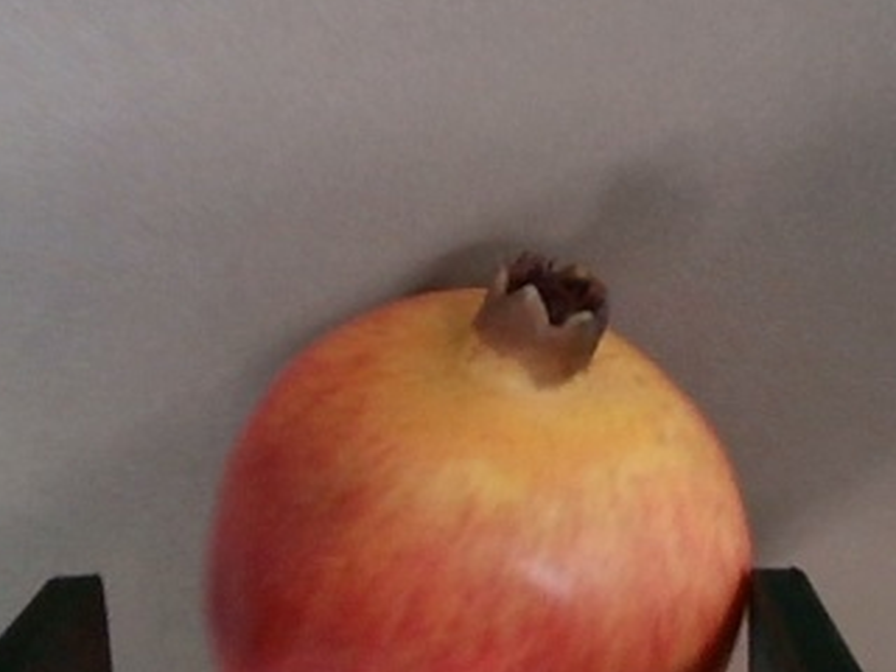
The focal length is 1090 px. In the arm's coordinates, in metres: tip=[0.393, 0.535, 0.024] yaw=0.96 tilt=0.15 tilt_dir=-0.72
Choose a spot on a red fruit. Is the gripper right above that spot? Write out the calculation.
Red fruit: at (477, 581)
Where the gripper would land: (428, 589)
Error right in the picture ≈ 0.009 m
Error up in the picture ≈ 0.026 m
Picture right, in the arm's axes = (cos(yaw), sin(yaw)) = (cos(0.96), sin(0.96)) = (0.574, 0.819)
Picture up, in the arm's axes = (-sin(yaw), cos(yaw)) = (-0.819, 0.574)
Move = error right × picture right + error up × picture up = 0.009 × (0.574, 0.819) + 0.026 × (-0.819, 0.574) = (-0.016, 0.022) m
Target = tip + move = (0.393, 0.535) + (-0.016, 0.022) = (0.377, 0.557) m
Length of the move = √((-0.016)² + 0.022²) = 0.027 m
Lined up (within 0.02 m)? 0.027 ≥ 0.02, so no
